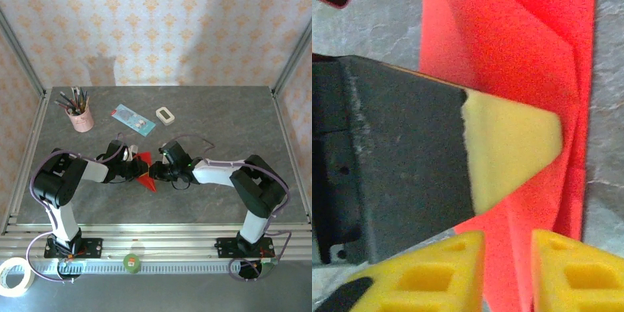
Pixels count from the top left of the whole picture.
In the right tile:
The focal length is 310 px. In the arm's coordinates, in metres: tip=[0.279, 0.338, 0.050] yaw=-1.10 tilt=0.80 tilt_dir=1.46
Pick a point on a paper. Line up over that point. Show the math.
Paper: at (521, 42)
Where the gripper would land: (559, 219)
Offset right in the image ≈ -0.017 m
Offset up in the image ≈ 0.067 m
Image right, in the arm's axes = (cos(yaw), sin(yaw)) = (cos(-1.10), sin(-1.10)) = (0.454, -0.891)
Image up, in the arm's axes = (-sin(yaw), cos(yaw)) = (0.891, 0.454)
Move = offset right × image right + offset up × image up = -0.017 × (0.454, -0.891) + 0.067 × (0.891, 0.454) = (0.052, 0.046) m
New position = tip + move = (0.279, 0.338) + (0.052, 0.046) = (0.331, 0.384) m
Distance to move = √(0.052² + 0.046²) = 0.069 m
Already lined up (within 0.02 m)? 0.069 ≥ 0.02, so no
